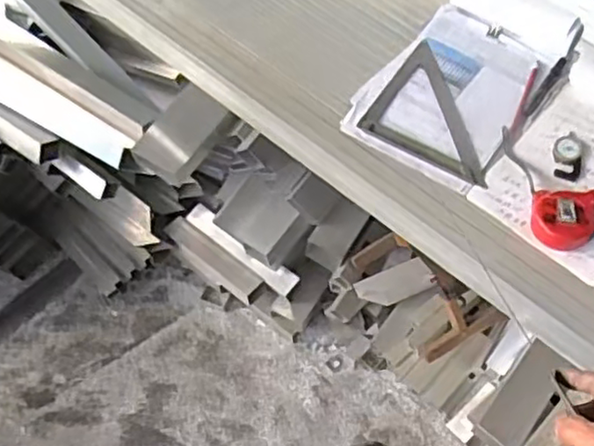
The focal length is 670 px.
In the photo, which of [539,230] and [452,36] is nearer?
[539,230]

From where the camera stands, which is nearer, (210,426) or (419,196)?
(419,196)

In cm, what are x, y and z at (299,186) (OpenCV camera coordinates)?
(0.8, -7.3, 139.5)

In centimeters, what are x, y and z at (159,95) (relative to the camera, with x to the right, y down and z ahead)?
(-27.9, -26.4, 149.3)

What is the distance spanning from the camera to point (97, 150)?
145.3 centimetres

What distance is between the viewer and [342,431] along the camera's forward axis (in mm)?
1378

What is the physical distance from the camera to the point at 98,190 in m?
1.491

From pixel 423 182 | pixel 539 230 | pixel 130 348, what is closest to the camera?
pixel 539 230

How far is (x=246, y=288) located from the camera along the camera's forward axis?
1470 mm

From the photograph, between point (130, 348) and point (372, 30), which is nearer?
point (372, 30)

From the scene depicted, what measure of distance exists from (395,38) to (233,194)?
552 millimetres

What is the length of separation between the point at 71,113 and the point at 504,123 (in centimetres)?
90.7

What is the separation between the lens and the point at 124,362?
4.989ft

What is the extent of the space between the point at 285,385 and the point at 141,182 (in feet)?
1.795

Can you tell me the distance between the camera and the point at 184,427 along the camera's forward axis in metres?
1.423

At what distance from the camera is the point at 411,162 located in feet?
3.164

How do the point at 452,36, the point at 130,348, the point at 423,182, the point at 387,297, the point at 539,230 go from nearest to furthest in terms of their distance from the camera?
the point at 539,230 → the point at 423,182 → the point at 452,36 → the point at 387,297 → the point at 130,348

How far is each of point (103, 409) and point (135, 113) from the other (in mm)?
617

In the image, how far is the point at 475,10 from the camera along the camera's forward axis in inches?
43.70

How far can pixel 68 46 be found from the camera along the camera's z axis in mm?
1588

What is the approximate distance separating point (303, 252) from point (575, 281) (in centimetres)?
69.9

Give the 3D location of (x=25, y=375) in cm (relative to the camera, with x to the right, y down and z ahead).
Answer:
(-56.2, 32.4, 151.9)

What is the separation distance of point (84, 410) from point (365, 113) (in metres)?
0.906
